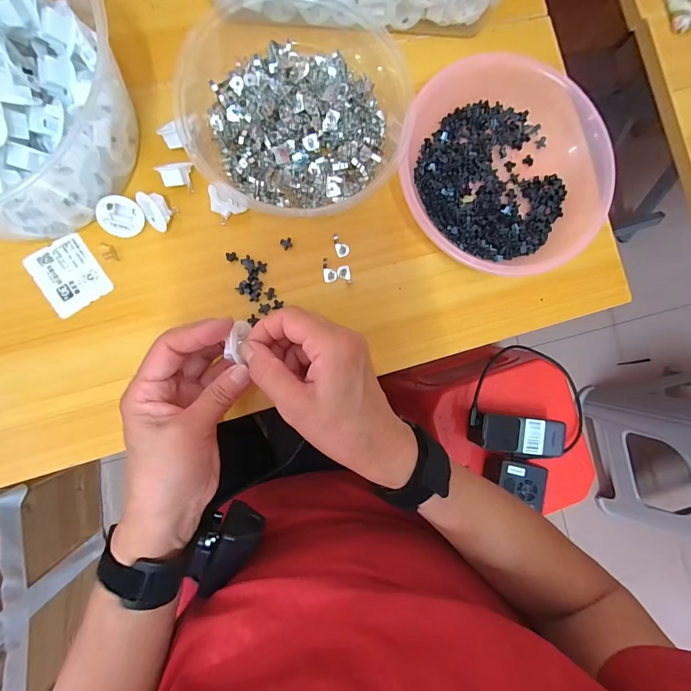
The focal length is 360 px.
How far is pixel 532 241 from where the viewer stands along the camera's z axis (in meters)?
0.332

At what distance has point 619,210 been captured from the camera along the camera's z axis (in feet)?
2.939

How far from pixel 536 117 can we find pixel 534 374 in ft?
1.248

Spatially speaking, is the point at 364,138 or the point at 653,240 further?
the point at 653,240

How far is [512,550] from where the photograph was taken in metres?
0.254

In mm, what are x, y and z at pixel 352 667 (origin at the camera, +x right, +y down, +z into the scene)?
(4, 178, 199)

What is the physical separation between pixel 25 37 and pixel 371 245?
0.949ft

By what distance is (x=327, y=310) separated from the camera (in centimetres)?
32.5

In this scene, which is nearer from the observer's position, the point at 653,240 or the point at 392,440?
the point at 392,440

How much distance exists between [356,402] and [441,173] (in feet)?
0.780

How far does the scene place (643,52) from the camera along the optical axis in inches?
14.87

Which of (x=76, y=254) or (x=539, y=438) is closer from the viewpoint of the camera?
(x=76, y=254)

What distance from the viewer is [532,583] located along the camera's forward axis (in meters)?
0.249

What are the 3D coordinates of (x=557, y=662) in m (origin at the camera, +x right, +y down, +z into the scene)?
(0.111, 0.166, 0.189)

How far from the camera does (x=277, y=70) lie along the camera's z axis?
31.5cm

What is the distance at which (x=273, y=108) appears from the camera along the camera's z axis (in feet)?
1.016

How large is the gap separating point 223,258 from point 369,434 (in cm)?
20.0

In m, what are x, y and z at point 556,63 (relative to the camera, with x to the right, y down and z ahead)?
(0.211, -0.282, 0.361)

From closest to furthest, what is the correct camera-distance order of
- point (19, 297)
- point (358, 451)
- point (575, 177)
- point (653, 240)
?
1. point (358, 451)
2. point (19, 297)
3. point (575, 177)
4. point (653, 240)

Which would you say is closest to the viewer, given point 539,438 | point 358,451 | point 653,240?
point 358,451

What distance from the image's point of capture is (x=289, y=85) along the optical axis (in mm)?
313

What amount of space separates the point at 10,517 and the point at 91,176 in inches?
21.35

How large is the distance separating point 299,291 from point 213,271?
75 mm
